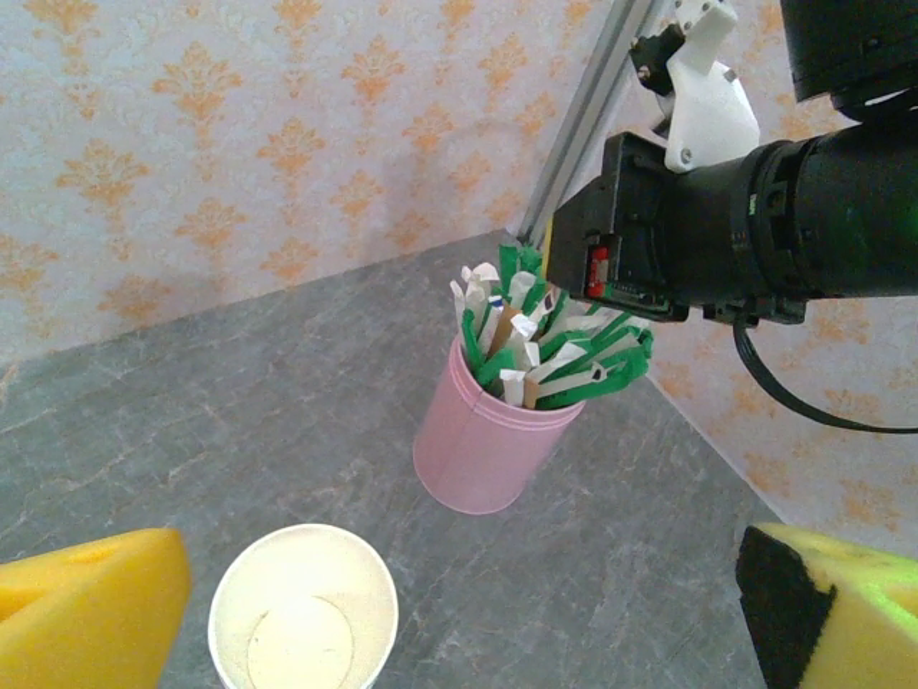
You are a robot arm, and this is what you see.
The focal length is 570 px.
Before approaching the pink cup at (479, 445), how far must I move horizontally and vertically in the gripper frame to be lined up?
1.5 cm to the right, 16.7 cm down
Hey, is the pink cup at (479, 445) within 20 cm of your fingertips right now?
No
